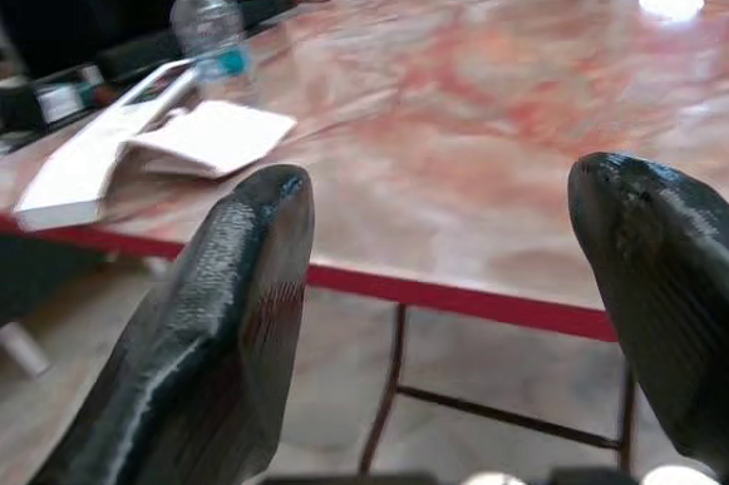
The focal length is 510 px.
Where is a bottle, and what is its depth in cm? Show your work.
Position in the image: (206, 15)
Edges: (180, 43), (243, 30)
Size in pixels = √((243 - 180)² + (43 - 30)²) = 64 px
True size ≈ 5.6 cm
Distance from the camera = focal length × true size / size in pixels = 510 × 5.6 / 64 = 44.6 cm
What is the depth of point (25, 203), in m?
0.340
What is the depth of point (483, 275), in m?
0.243
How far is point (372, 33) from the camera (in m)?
0.715
